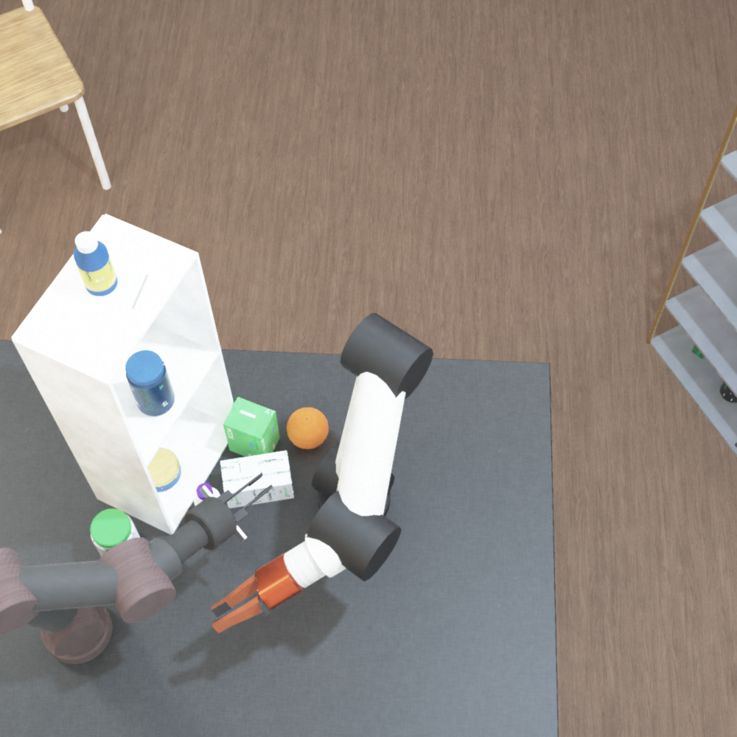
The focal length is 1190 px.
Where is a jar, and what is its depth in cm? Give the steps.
Location: (149, 382)
Endpoints: (131, 389), (168, 376)
Size in the image = √((168 − 131)² + (389 − 376)²) = 39 px
Physical size ≈ 6.4 cm
Depth = focal length × physical size / size in the image = 1190 × 6.4 / 39 = 195.3 cm
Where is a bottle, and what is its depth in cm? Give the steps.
Location: (94, 265)
Endpoints: (78, 270), (109, 257)
Size in the image = √((109 − 78)² + (270 − 257)²) = 34 px
Physical size ≈ 5.0 cm
Depth = focal length × physical size / size in the image = 1190 × 5.0 / 34 = 175.0 cm
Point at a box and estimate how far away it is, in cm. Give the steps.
Location: (250, 469)
Endpoints: (223, 484), (290, 474)
Size in the image = √((290 − 223)² + (484 − 474)²) = 68 px
Physical size ≈ 12.8 cm
Depth = focal length × physical size / size in the image = 1190 × 12.8 / 68 = 224.0 cm
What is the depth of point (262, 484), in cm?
227.1
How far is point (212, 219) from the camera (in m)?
3.83
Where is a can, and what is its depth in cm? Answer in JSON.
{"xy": [164, 469], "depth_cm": 232.1}
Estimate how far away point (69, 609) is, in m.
2.06
